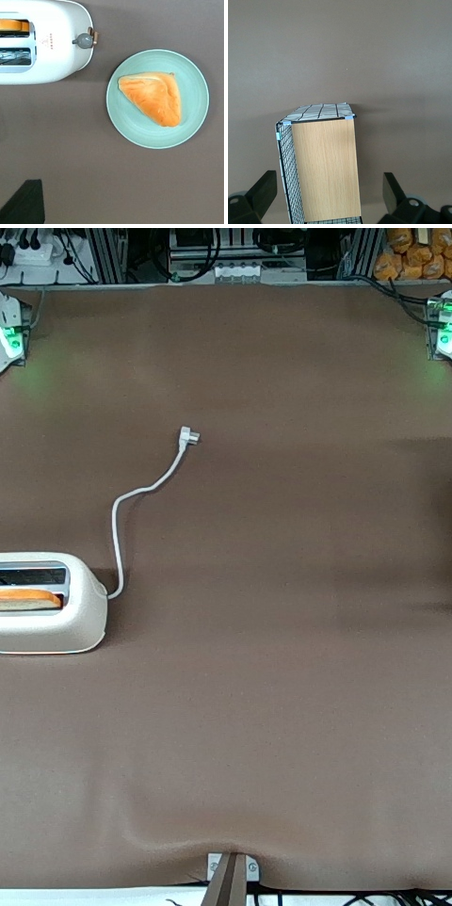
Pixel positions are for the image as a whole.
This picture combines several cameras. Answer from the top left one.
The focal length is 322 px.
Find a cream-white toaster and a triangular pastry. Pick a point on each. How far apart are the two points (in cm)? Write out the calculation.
Cream-white toaster: pixel (62, 43), depth ≈ 47.3 cm
Triangular pastry: pixel (153, 98), depth ≈ 60.0 cm
Difference in the image plane ≈ 16.2 cm
Depth difference = 60.0 − 47.3 = 12.7 cm
Distance = √(difference in the image plane² + depth difference²) = √(16.2² + 12.7²) = 20.6 cm
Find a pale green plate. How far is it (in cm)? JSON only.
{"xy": [195, 103], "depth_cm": 64.1}
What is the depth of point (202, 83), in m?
0.630
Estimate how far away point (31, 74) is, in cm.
47.8
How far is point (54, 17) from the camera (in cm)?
47.1
